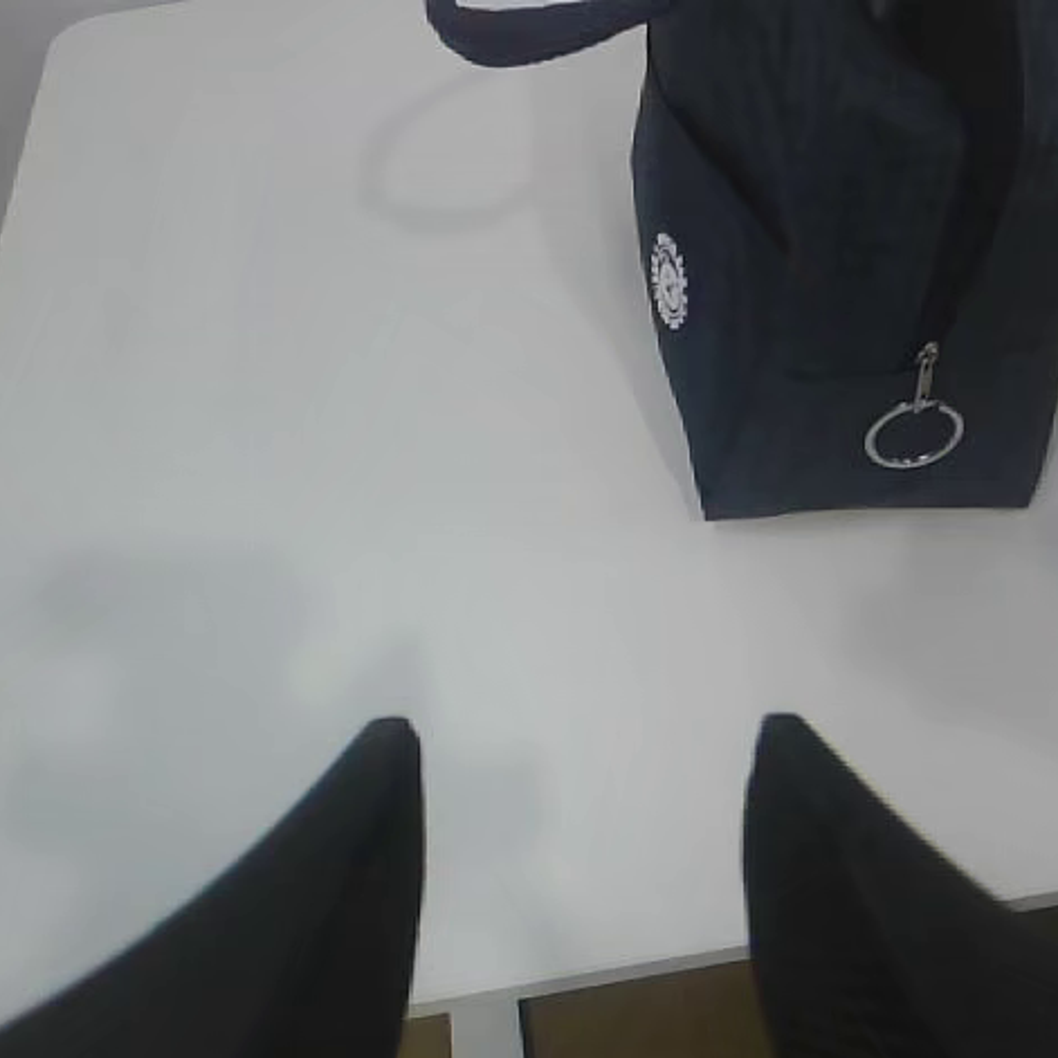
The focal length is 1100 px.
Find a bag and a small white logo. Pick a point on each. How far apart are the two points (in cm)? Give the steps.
Bag: pixel (892, 189), depth ≈ 29.5 cm
Small white logo: pixel (668, 268), depth ≈ 40.1 cm
Offset across the image ≈ 4.9 cm
Depth offset = 40.1 − 29.5 = 10.6 cm
Distance = √(offset across the image² + depth offset²) = √(4.9² + 10.6²) = 11.7 cm
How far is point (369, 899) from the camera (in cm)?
9.4
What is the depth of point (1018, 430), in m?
0.37
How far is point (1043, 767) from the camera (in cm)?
34.6
